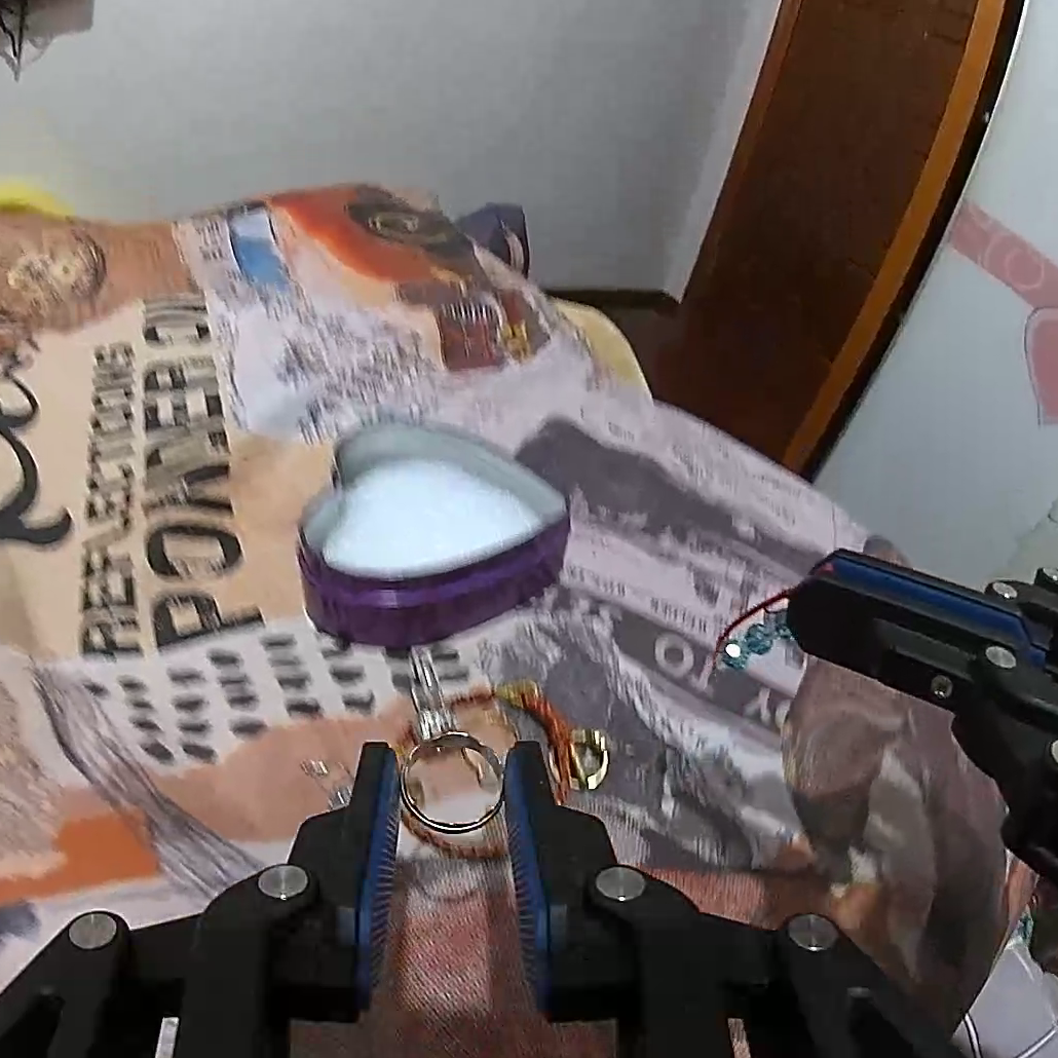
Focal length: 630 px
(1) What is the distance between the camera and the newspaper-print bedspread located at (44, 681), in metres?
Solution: 0.18 metres
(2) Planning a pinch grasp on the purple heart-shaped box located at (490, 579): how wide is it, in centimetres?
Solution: 10 centimetres
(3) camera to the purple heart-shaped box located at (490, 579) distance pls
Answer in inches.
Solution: 9 inches
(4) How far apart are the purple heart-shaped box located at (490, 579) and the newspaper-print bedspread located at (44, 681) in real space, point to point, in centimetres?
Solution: 16 centimetres
